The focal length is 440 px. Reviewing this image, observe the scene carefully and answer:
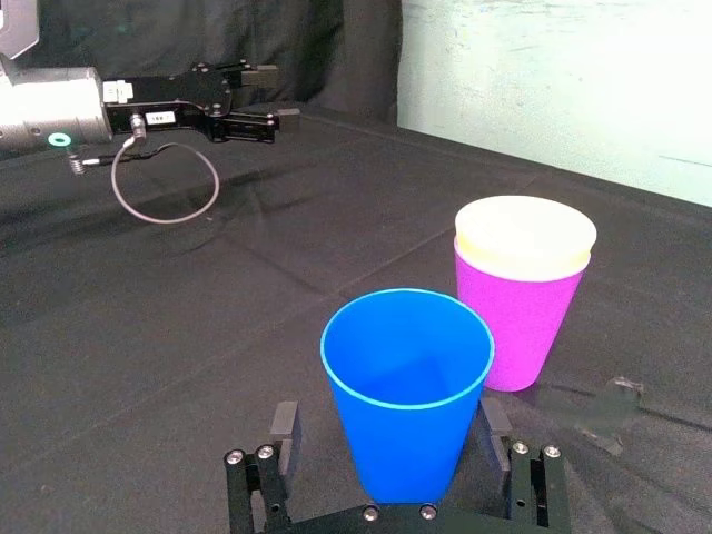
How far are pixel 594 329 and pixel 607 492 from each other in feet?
0.374

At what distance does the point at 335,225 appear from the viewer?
1.372 feet

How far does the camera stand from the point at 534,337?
8.34 inches

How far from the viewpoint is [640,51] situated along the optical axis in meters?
0.626

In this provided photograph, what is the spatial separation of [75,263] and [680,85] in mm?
774

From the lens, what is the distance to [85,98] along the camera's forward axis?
1.057 ft

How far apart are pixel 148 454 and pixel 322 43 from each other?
0.830 metres

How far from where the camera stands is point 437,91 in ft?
3.067

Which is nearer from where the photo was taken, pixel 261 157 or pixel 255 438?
pixel 255 438

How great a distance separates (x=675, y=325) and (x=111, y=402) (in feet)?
1.151

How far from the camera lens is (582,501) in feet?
0.626

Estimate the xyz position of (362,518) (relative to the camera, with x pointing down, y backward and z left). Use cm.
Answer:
(6.7, -12.0, 0.0)

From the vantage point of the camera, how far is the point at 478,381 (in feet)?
0.471

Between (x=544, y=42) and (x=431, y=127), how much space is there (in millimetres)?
307

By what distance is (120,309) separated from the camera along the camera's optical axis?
12.76 inches

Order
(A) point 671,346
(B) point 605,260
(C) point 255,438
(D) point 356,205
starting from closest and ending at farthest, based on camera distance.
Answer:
(C) point 255,438 → (A) point 671,346 → (B) point 605,260 → (D) point 356,205

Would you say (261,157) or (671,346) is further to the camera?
(261,157)

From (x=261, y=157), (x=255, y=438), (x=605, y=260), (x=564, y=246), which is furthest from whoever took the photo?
(x=261, y=157)

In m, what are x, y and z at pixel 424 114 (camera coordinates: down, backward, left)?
(-0.362, -0.988, -0.144)

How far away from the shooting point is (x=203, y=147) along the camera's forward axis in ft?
2.112

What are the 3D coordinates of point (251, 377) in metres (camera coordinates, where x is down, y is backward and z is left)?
(0.062, -0.262, 0.065)

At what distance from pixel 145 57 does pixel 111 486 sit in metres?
0.718

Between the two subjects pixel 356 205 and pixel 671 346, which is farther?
pixel 356 205
